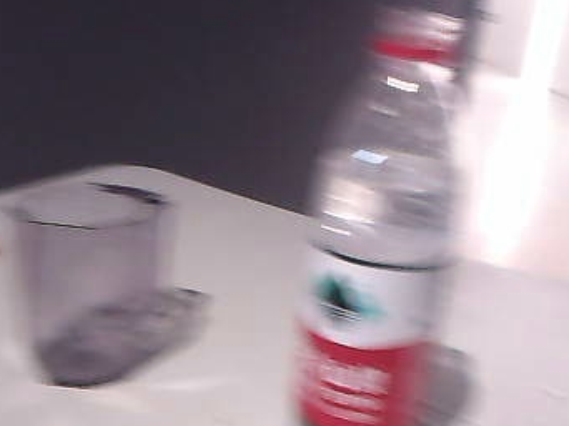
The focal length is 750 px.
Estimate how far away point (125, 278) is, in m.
0.434
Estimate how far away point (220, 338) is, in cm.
51.9
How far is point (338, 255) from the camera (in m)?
0.332
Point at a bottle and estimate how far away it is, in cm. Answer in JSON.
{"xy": [380, 257], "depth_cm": 32.5}
